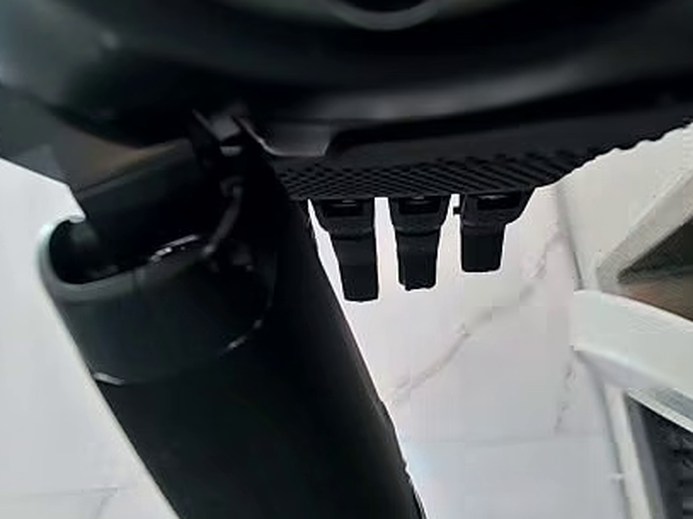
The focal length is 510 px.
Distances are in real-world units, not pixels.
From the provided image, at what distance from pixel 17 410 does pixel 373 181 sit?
30.79 inches

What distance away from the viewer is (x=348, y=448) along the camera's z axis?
0.225 feet

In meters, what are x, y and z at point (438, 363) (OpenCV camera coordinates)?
(0.115, 0.129, 0.624)

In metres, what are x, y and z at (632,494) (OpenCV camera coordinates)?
(0.309, 0.253, 0.524)

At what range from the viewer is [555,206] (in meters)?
0.622

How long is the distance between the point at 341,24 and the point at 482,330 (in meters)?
0.601

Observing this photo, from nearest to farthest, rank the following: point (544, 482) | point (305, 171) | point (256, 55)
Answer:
point (256, 55), point (305, 171), point (544, 482)

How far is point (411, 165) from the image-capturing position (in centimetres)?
7.3

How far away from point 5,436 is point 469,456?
61.2cm

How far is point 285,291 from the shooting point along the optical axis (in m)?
0.063

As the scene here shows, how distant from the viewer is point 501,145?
63mm

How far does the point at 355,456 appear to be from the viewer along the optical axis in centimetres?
6.9

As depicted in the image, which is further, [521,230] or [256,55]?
[521,230]

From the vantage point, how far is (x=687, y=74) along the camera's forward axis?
0.168ft

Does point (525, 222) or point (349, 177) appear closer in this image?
point (349, 177)

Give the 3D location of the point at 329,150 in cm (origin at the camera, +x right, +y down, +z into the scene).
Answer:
(-0.2, -1.2, 6.2)

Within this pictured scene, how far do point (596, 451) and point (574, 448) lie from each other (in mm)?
23

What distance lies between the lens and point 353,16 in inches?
1.93

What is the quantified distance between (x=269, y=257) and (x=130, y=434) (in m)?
0.029

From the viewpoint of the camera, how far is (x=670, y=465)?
40.9 centimetres

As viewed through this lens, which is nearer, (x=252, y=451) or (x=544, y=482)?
(x=252, y=451)

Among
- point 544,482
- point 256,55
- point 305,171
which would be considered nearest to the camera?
point 256,55
